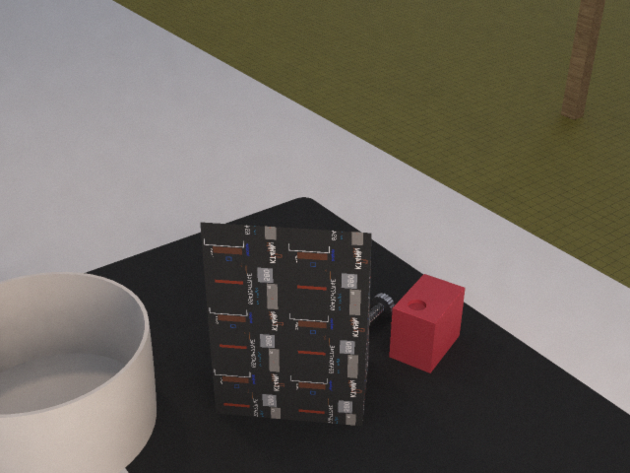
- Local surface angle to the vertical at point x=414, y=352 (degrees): 0°
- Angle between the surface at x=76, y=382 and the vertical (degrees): 90°
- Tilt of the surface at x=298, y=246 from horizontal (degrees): 90°
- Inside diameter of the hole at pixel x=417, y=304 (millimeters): 17 millimeters
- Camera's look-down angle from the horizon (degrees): 32°
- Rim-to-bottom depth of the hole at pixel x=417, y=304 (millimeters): 4 millimeters
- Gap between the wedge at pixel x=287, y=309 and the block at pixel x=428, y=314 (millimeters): 19 millimeters
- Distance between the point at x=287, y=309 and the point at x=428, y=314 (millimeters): 153 millimeters
